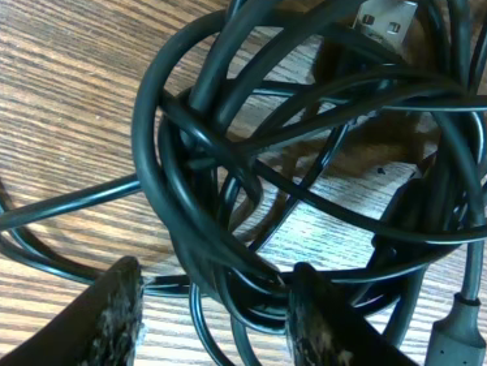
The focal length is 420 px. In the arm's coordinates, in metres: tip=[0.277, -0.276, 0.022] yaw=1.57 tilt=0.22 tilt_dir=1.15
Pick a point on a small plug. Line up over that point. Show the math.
Small plug: pixel (456, 344)
Going straight down, the gripper lands at: (214, 272)
Error right in the image: about 0.069 m
Error up in the image: about -0.036 m
Image right, in the arm's axes = (cos(yaw), sin(yaw)) = (cos(1.57), sin(1.57)) = (0.001, 1.000)
Image up, in the arm's axes = (-sin(yaw), cos(yaw)) = (-1.000, 0.001)
Move = error right * image right + error up * image up = 0.069 * (0.001, 1.000) + (-0.036) * (-1.000, 0.001) = (0.036, 0.069) m
Goal = tip + move = (0.277, -0.276) + (0.036, 0.069) = (0.313, -0.207) m
Length of the move = sqrt(0.036^2 + 0.069^2) = 0.078 m
Lined up to begin with (within 0.02 m)? 0.078 >= 0.02, so no
